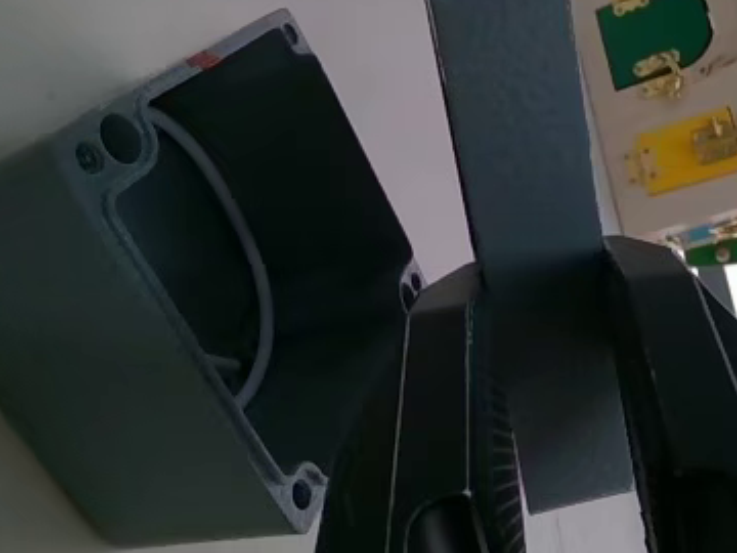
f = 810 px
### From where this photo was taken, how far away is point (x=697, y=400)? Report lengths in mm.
Maybe 65 mm.

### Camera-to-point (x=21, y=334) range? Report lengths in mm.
About 117 mm.

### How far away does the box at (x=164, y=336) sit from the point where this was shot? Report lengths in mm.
It's roughly 111 mm from the lens.

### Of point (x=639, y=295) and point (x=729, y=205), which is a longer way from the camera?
I'd go with point (x=729, y=205).

